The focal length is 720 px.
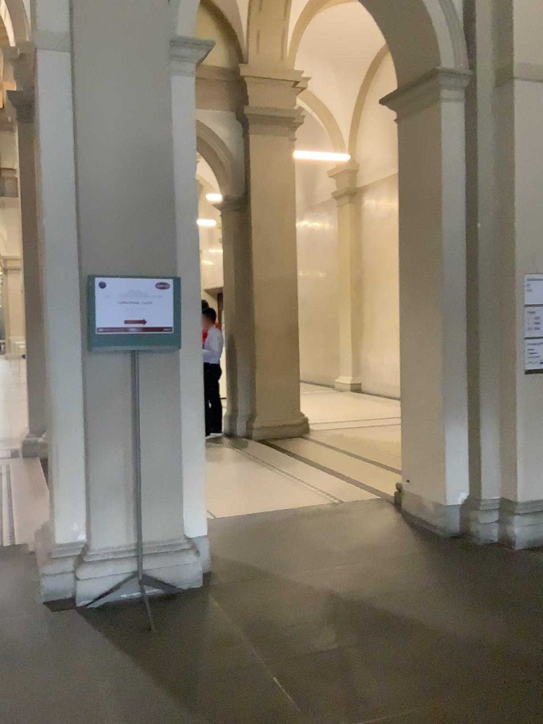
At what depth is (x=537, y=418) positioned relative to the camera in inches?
193

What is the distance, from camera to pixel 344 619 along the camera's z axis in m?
3.67

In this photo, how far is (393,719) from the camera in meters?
2.78

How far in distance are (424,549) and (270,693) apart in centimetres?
198

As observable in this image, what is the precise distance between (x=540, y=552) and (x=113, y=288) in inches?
123

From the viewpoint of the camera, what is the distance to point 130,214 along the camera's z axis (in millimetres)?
4031

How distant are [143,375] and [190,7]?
7.23 ft

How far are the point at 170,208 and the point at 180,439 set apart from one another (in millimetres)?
1363

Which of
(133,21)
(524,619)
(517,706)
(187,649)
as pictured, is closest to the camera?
(517,706)

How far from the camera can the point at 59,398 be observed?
421cm

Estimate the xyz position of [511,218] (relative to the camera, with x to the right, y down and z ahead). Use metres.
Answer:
(1.60, -0.96, 4.79)

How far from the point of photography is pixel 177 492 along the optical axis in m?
4.27

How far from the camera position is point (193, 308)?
13.9 ft

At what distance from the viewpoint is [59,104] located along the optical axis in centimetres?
407

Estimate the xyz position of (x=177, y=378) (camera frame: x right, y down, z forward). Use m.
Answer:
(-0.56, 0.10, 4.20)

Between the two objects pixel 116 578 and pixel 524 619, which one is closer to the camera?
pixel 524 619

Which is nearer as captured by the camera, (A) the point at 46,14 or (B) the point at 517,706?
(B) the point at 517,706

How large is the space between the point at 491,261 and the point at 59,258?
2.82 metres

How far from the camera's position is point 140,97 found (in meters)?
4.01

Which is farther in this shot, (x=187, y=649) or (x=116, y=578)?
(x=116, y=578)

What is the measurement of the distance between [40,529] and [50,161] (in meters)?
2.40

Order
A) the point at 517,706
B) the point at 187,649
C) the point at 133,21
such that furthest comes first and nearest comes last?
1. the point at 133,21
2. the point at 187,649
3. the point at 517,706

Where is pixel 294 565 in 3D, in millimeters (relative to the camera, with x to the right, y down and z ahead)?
(137, 1251, 4429)
